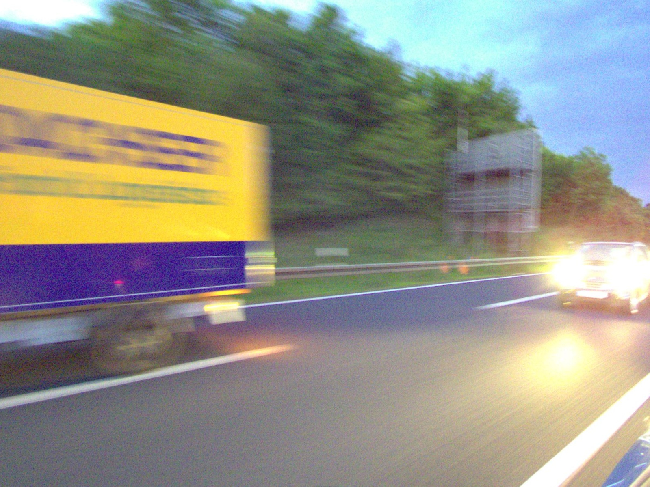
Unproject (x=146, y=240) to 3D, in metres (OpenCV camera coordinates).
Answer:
(-1.97, -0.04, 4.49)

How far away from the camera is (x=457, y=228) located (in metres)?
28.0

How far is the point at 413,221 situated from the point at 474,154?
5.89 metres

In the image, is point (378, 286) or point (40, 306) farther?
point (378, 286)

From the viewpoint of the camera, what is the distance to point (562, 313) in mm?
8278

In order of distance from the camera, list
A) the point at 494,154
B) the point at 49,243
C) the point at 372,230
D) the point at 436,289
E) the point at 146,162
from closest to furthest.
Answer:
the point at 49,243, the point at 146,162, the point at 436,289, the point at 372,230, the point at 494,154

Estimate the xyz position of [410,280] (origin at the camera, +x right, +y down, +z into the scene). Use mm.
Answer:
(3191, 1331, 15074)

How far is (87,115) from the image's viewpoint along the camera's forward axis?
4105 mm

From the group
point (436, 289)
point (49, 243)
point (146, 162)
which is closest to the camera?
point (49, 243)

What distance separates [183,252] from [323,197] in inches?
557

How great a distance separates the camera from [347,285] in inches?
505

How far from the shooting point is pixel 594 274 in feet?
29.2

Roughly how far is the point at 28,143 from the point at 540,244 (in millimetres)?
29569

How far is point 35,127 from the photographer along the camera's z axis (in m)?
3.81

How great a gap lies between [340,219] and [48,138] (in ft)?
54.1

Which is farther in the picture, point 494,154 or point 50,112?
point 494,154

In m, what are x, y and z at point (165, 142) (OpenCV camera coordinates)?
(-1.83, -1.11, 4.62)

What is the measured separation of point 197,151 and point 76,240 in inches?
63.9

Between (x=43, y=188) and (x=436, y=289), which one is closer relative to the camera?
(x=43, y=188)

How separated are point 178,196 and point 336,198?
50.0 feet

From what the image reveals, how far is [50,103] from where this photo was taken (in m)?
3.89

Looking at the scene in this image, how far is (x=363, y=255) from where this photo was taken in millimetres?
18301

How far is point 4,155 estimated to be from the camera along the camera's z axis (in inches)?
144
